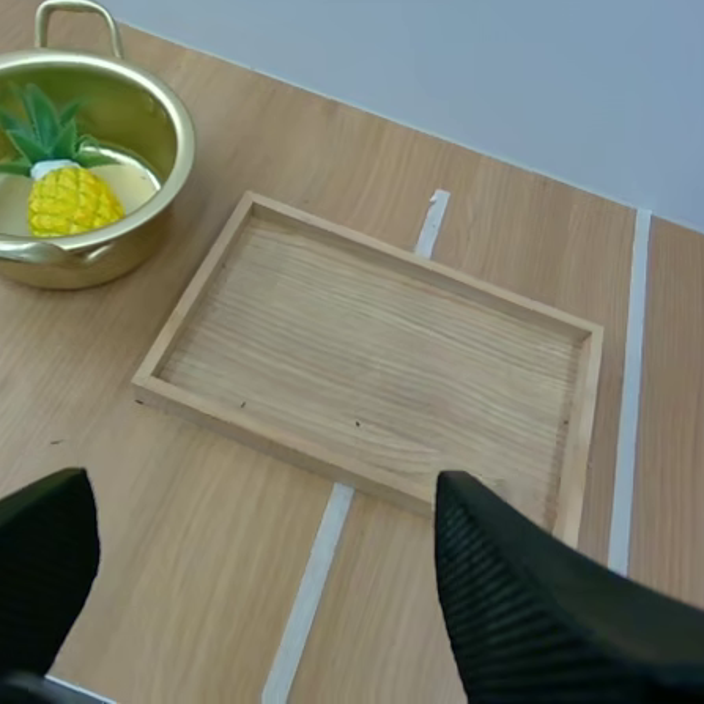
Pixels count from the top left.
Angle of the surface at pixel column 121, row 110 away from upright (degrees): 11
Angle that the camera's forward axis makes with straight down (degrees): 30
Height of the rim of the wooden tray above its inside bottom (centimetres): 1.6
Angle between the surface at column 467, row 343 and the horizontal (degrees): 0
